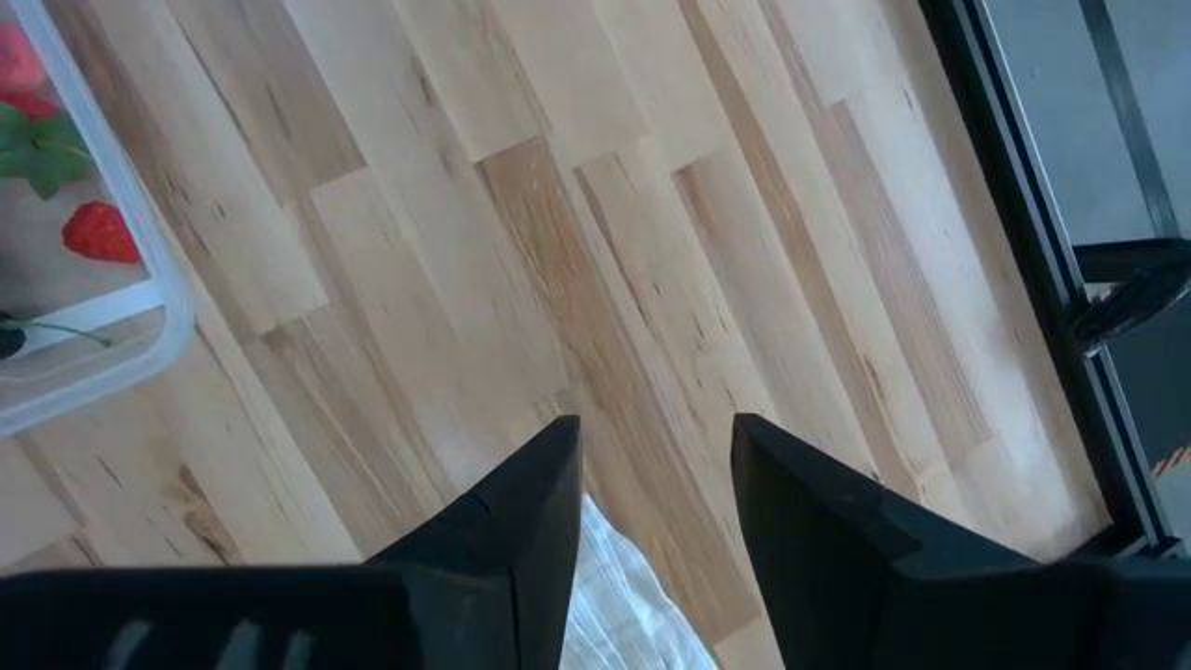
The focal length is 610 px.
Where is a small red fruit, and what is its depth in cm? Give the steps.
Pixel: (97, 235)
Endpoints: (99, 260), (107, 202)
Apparent span = √((107 − 99)² + (260 − 202)²) = 59 px
Real span ≈ 2.4 cm
Depth = focal length × real span ÷ apparent span = 610 × 2.4 ÷ 59 = 24.8 cm
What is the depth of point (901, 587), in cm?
5.6
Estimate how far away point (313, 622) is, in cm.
3.6
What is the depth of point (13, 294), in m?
0.252
